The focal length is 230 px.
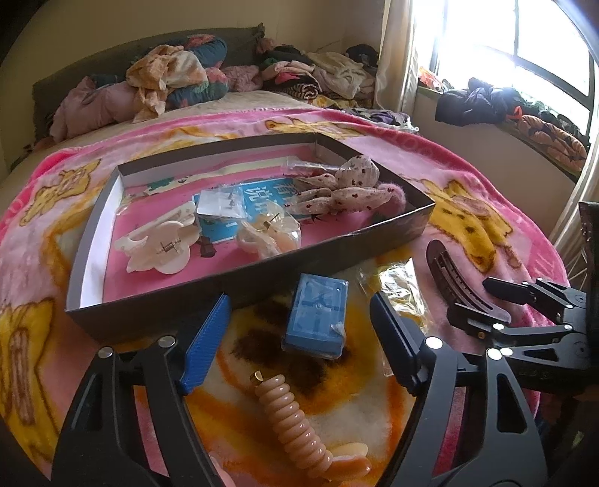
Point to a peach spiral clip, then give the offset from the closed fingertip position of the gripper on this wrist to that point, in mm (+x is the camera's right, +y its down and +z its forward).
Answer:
(296, 420), offset (-1, 48, -49)

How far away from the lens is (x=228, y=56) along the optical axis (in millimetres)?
1362

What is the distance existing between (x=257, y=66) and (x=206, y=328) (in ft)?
6.241

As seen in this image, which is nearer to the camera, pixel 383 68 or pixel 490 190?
pixel 490 190

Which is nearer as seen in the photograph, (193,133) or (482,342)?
(482,342)

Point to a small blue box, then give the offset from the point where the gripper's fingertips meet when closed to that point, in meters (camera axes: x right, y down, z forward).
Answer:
(316, 318), offset (0.009, 0.006, -0.019)

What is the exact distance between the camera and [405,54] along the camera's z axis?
117.0 cm

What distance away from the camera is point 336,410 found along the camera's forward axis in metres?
0.098

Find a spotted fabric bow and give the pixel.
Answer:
[343, 189]

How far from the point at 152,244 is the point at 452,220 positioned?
31.2cm

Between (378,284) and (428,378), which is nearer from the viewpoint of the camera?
(428,378)

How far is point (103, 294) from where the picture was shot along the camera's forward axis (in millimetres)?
126

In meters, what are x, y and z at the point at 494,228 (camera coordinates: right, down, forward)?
(0.270, -0.013, 0.232)

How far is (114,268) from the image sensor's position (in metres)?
0.147

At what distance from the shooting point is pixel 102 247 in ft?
0.489

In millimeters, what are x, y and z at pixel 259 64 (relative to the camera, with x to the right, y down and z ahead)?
(-309, -1359, 1416)

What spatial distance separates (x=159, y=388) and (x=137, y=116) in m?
1.085

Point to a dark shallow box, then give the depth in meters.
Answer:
(393,234), 0.175 meters

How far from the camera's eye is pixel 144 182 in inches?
9.80

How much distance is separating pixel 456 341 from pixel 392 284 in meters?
0.072

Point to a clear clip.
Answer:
(268, 234)

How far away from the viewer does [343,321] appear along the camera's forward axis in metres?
0.111
